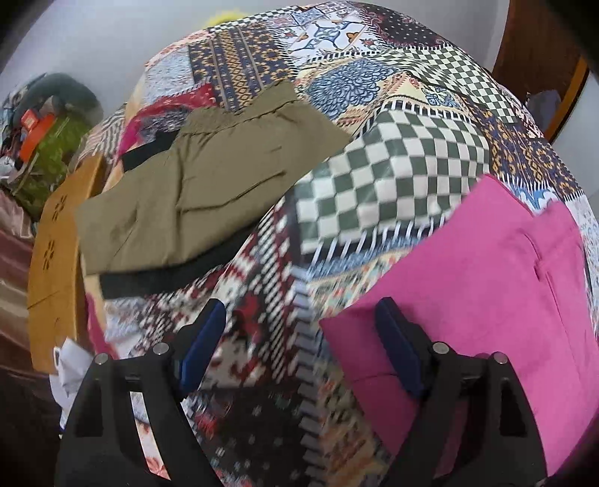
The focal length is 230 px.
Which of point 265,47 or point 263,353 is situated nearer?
point 263,353

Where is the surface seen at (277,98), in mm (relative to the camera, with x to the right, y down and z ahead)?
(-27, -169, 234)

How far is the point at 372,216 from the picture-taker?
0.15 meters

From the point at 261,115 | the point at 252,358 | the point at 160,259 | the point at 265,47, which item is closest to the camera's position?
the point at 252,358

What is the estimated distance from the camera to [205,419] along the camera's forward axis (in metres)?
0.12

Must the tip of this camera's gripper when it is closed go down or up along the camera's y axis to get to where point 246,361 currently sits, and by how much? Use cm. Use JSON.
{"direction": "down", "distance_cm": 4.4}

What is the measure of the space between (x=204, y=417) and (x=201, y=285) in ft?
0.39

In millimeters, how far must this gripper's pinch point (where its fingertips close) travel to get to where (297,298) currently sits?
18

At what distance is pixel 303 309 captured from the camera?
14.2cm

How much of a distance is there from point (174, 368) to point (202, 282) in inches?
5.63

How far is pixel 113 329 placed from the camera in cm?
17.6

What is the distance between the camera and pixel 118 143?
46.3 cm

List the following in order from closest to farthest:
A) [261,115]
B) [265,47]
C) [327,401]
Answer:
[327,401]
[261,115]
[265,47]

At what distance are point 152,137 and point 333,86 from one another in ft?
0.95

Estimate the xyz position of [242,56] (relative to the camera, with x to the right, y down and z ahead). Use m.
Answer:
(-0.115, -0.369, 0.337)

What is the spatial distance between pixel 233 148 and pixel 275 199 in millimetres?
90

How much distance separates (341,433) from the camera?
8.1 cm

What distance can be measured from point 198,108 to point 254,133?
11.8 cm

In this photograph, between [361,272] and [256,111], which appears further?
[256,111]

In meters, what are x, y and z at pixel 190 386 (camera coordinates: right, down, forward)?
(-0.038, 0.051, 0.062)

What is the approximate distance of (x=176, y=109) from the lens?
311 mm

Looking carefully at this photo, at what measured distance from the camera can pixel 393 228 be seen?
14.9cm

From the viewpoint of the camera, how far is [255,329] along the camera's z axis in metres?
0.14

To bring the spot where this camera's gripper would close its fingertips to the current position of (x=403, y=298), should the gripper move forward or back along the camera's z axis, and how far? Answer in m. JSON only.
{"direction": "back", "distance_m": 0.024}

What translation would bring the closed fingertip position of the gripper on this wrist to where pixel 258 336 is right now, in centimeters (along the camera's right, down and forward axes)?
(-2.7, 2.7, 1.0)

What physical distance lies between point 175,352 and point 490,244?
158 millimetres

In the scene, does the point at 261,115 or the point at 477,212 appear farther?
the point at 261,115
